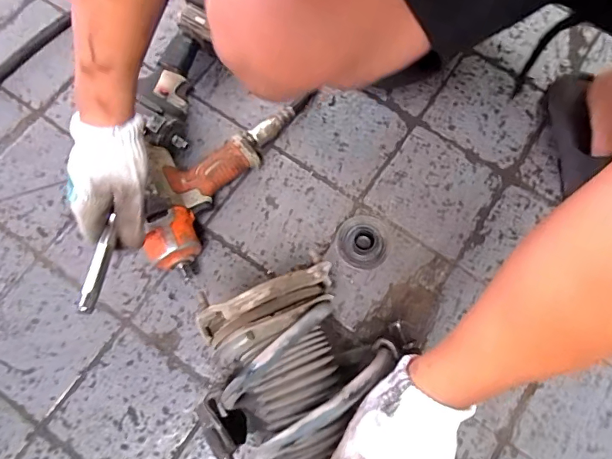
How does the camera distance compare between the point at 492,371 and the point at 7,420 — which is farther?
the point at 7,420

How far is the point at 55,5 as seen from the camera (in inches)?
28.38

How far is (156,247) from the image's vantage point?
553 millimetres

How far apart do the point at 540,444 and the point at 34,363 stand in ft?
2.086

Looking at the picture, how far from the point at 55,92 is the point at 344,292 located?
52.3cm

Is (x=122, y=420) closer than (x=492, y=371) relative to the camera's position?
No

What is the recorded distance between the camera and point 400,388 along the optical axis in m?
0.368

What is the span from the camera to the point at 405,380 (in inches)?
14.54

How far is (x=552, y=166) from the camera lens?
64.8cm

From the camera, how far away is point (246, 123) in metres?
0.665

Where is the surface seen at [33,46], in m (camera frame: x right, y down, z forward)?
(-0.419, -0.282, 0.711)

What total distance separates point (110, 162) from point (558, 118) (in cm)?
60.2

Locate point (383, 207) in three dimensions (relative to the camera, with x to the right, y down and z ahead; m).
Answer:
(0.108, -0.031, 0.633)

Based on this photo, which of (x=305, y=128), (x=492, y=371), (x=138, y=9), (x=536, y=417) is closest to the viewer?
(x=492, y=371)

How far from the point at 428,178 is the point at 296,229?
0.200 m

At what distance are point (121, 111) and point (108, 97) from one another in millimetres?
18

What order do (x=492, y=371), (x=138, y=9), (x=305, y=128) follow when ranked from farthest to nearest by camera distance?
(x=305, y=128) → (x=138, y=9) → (x=492, y=371)

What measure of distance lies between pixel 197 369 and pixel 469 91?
55.1 centimetres

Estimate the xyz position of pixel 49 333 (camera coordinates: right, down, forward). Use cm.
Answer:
(-33.0, 13.5, 59.5)

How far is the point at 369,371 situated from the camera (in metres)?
0.421

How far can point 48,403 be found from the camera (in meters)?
0.575

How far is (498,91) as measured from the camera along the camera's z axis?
68.0 centimetres
